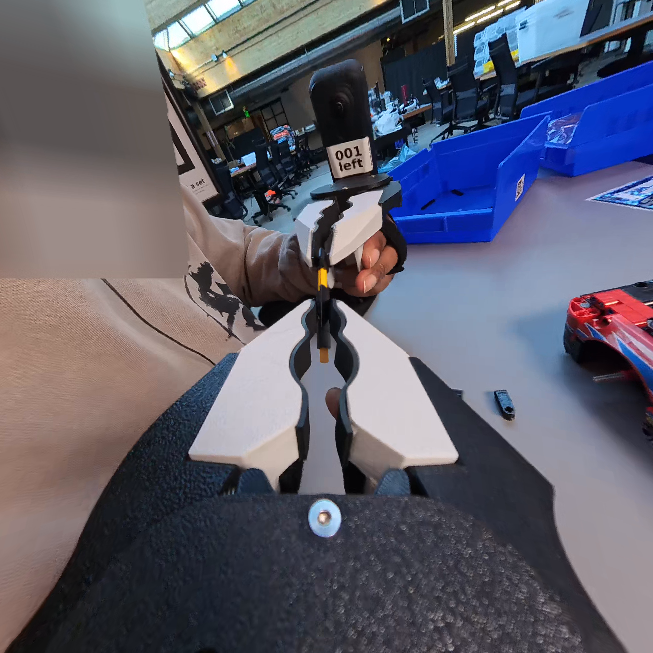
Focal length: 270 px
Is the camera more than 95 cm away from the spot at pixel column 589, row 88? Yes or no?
No.
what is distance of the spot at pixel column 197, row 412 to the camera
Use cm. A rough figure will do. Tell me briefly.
Approximately 7 cm.
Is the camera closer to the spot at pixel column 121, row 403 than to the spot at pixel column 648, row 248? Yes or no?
Yes.
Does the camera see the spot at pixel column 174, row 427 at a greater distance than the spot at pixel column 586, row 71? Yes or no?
No.
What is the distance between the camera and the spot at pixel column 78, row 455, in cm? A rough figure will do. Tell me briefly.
Looks like 14 cm.
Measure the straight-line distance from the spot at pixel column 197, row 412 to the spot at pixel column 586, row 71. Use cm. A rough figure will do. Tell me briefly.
Straight line: 592 cm.
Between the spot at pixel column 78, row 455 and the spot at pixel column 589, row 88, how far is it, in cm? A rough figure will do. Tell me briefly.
I get 92 cm.
